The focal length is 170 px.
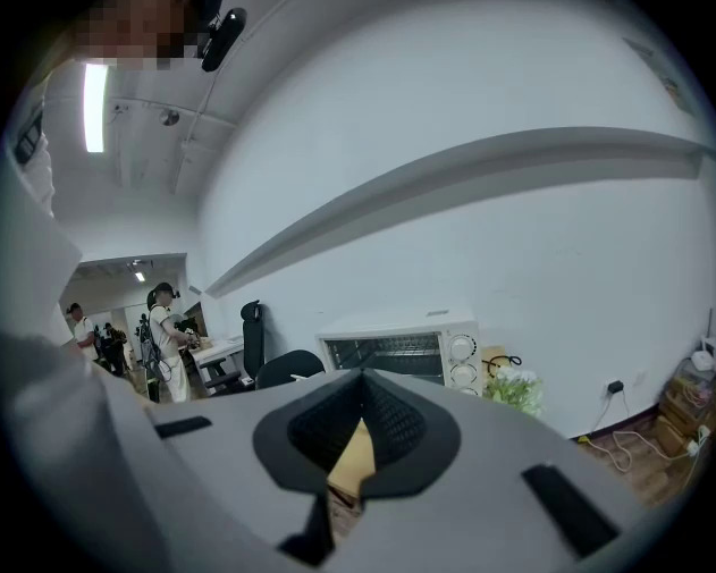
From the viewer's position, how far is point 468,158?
19.21 inches

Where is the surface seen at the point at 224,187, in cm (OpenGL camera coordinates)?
(-141.8, 103.2, -139.2)

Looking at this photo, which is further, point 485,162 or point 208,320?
point 208,320

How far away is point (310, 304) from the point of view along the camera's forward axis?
107.5 cm

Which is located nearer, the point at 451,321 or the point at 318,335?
the point at 451,321

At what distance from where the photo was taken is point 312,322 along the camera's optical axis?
1.089 meters

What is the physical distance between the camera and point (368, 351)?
0.674 metres

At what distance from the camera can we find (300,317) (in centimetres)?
115.1

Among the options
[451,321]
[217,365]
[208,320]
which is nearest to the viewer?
[451,321]

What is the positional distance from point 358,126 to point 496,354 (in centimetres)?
109.9

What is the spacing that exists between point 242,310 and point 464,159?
1.860 m

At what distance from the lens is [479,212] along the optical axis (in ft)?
1.811

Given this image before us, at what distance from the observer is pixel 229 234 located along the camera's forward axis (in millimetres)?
1331

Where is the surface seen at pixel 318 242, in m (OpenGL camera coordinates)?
(-0.232, 0.257, -0.967)

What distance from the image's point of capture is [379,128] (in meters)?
0.543

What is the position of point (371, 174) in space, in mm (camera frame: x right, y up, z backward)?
(51, 434, -589)

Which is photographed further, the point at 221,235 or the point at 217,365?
the point at 221,235

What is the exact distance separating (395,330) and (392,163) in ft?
1.900

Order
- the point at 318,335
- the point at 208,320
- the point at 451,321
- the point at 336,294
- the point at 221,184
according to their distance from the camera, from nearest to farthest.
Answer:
the point at 451,321, the point at 318,335, the point at 336,294, the point at 221,184, the point at 208,320

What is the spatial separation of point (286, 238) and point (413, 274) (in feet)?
2.647

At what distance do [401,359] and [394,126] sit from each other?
2.954ft

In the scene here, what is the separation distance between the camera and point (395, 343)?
65.2 cm

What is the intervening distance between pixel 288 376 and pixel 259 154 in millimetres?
1558
